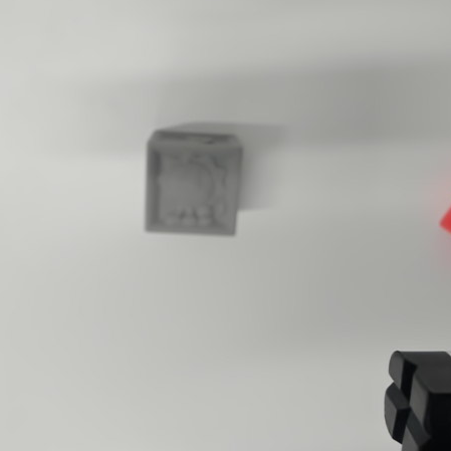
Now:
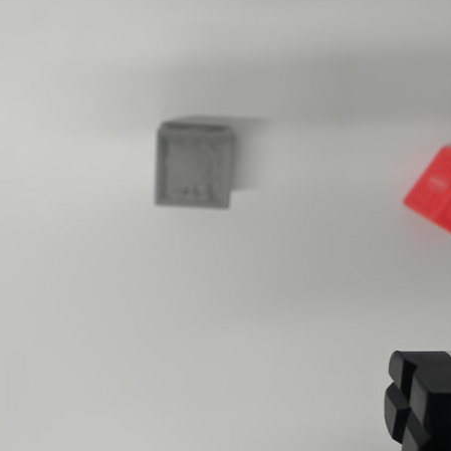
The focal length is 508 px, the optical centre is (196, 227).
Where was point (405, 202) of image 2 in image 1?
[443, 224]
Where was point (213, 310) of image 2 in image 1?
[216, 350]
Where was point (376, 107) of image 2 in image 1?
[408, 113]
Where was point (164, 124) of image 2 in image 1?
[156, 133]
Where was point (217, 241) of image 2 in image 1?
[220, 270]
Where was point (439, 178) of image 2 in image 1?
out of view
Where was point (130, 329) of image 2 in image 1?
[119, 372]
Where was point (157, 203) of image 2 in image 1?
[148, 228]
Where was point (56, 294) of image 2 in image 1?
[33, 332]
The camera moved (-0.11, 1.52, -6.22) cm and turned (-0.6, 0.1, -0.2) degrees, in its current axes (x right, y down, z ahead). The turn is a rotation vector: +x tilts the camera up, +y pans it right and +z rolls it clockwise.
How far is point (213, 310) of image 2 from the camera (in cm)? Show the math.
Same point in image 1: (216, 350)
Lens distortion: small
Corrected for the turn = (216, 350) rotated by (0.6, -0.1, 0.2) degrees = (215, 344)
Parallax in y = 344 - 310 = 34 px
Pixels from centre = 344 - 227 = 117 px
Depth = (focal length × move down - pixels from centre × move ahead) / parallax = (508 × 1.52 - 117 × (-6.22)) / 34 = (772.16 - (-727.74)) / 34 = 1499.9 / 34 = 44.1 cm
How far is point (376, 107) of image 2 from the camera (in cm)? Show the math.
Same point in image 1: (408, 113)
Lens distortion: small
Corrected for the turn = (408, 113) rotated by (0.6, -0.1, 0.2) degrees = (408, 108)
Parallax in x = 408 - 376 = 32 px
Pixels from centre = 408 - 196 = 212 px
Depth = (focal length × move right - pixels from centre × move ahead) / parallax = (508 × (-0.11) - 212 × (-6.22)) / 32 = (-55.88 - (-1318.64)) / 32 = 1262.76 / 32 = 39.5 cm
